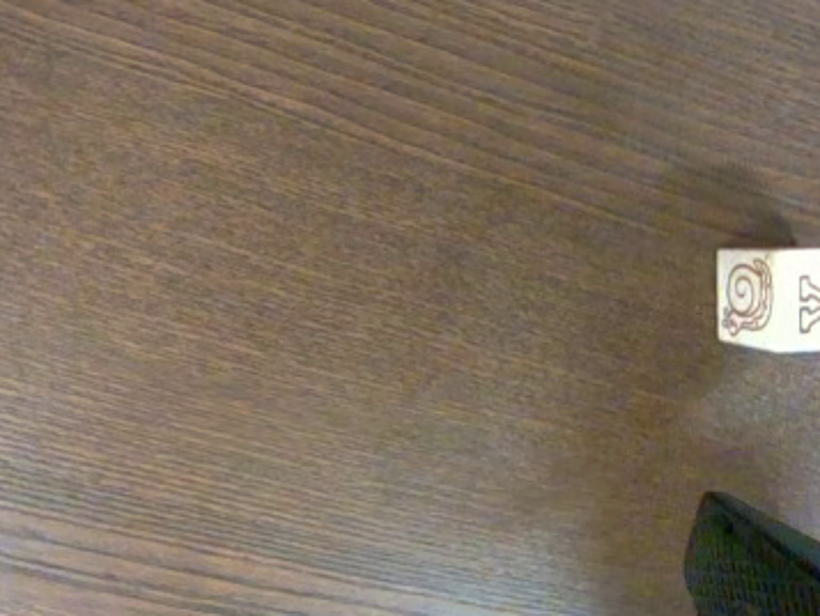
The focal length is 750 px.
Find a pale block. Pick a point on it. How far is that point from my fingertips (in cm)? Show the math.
Where the fingertips would meet: pixel (323, 542), depth ≈ 9.5 cm
Pale block: pixel (791, 290), depth ≈ 21.6 cm
Forward = object depth - fingertip depth = 21.6 - 9.5 = 12.1 cm
Right of the fingertips ≈ 13.5 cm
Down from the fingertips ≈ -3.0 cm
Straight-line distance = sqrt(forward^2 + right^2 + down^2) = sqrt(12.1^2 + 13.5^2 + (-3.0)^2) = 18.4 cm
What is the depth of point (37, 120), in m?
0.231
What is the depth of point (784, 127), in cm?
24.6
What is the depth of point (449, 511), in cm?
24.4
